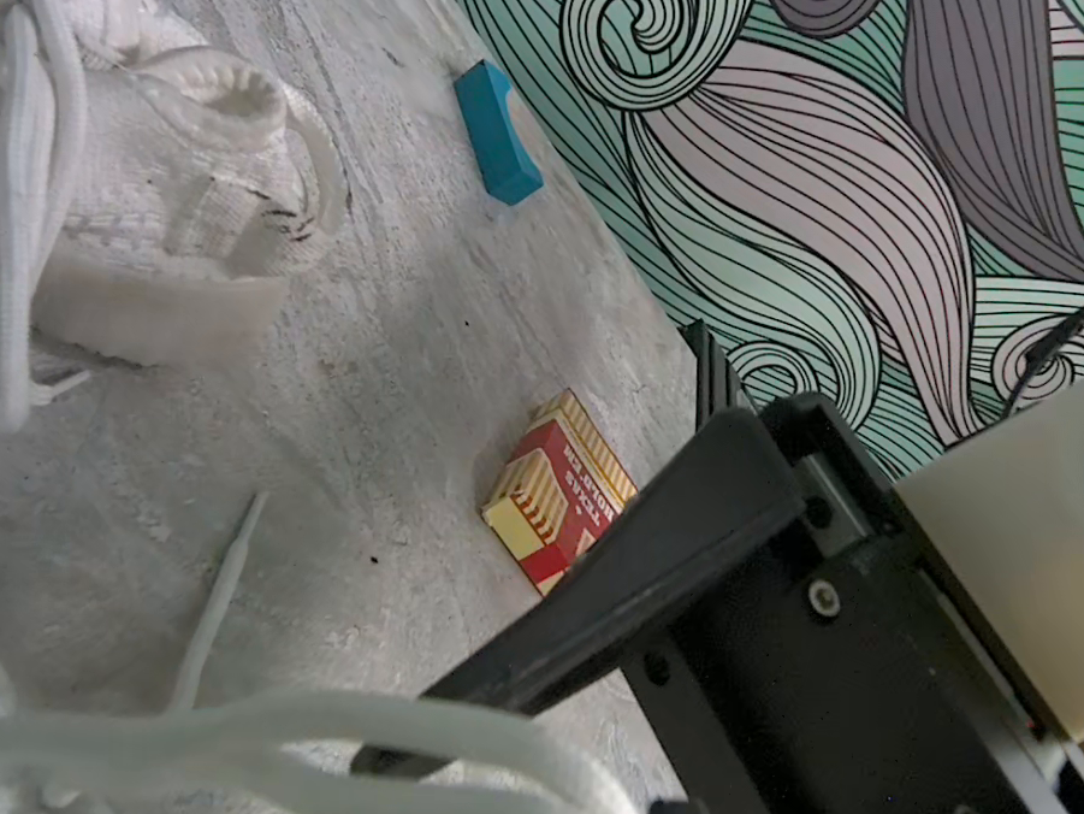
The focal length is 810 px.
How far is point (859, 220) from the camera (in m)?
0.699
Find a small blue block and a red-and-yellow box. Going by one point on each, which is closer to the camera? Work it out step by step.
Small blue block: pixel (483, 92), depth ≈ 48.1 cm
Red-and-yellow box: pixel (563, 488), depth ≈ 36.5 cm
Depths: 36.5 < 48.1
Closer to the camera: red-and-yellow box
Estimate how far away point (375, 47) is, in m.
0.426
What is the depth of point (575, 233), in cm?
57.1
